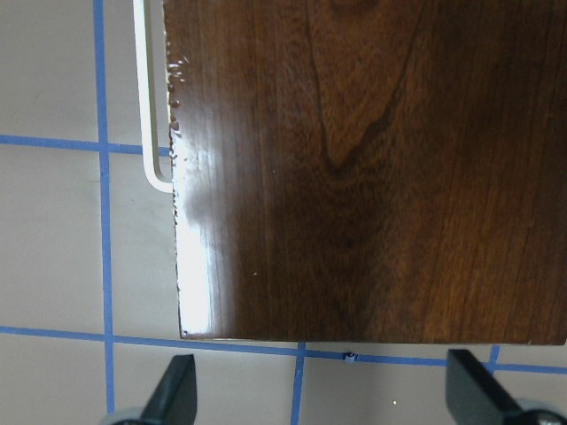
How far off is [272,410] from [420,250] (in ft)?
1.281

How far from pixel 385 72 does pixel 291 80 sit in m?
0.053

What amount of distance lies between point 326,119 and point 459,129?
77 millimetres

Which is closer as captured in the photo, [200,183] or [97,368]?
[200,183]

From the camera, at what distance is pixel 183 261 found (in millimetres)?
260

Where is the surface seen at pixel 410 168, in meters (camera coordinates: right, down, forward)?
(0.071, -0.025, 0.245)

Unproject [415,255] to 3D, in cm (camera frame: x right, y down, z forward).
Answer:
(7.8, 2.7, 25.9)

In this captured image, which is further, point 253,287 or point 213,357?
point 213,357

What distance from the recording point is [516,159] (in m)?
0.244

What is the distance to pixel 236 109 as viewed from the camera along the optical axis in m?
0.237

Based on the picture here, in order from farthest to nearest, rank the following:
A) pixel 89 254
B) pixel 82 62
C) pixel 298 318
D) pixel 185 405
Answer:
pixel 89 254
pixel 82 62
pixel 298 318
pixel 185 405

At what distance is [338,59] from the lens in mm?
230

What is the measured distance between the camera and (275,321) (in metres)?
0.270

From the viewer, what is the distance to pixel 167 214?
0.478 m

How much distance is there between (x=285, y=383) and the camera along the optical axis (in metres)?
0.536

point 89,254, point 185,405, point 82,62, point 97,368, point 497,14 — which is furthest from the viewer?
point 97,368

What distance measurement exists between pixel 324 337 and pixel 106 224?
32.3 centimetres

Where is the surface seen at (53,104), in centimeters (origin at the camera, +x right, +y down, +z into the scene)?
(-25.6, -11.5, 44.6)

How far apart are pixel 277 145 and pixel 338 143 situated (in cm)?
3.6

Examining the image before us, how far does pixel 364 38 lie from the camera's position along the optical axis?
22.8 centimetres

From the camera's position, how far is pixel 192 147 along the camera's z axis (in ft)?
0.793

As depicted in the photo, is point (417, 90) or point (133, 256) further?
point (133, 256)

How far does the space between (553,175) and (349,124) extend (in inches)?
4.98
